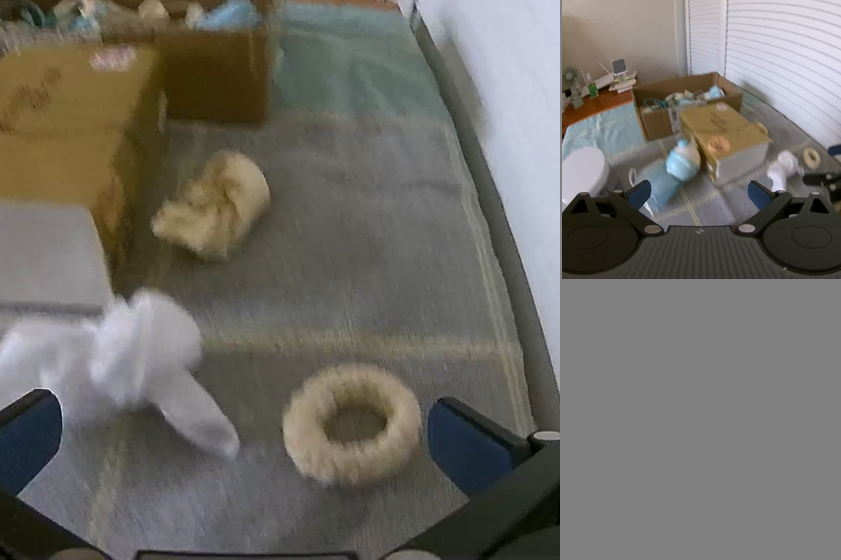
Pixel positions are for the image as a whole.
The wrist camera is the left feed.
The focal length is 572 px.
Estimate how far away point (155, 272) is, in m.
0.247
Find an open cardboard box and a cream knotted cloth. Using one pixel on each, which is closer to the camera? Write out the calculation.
Open cardboard box: pixel (219, 72), depth ≈ 29.6 cm
Cream knotted cloth: pixel (213, 201), depth ≈ 24.4 cm
Compare the depths: 24.4 < 29.6
Closer to the camera: cream knotted cloth
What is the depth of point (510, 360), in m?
0.214
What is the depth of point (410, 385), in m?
0.207
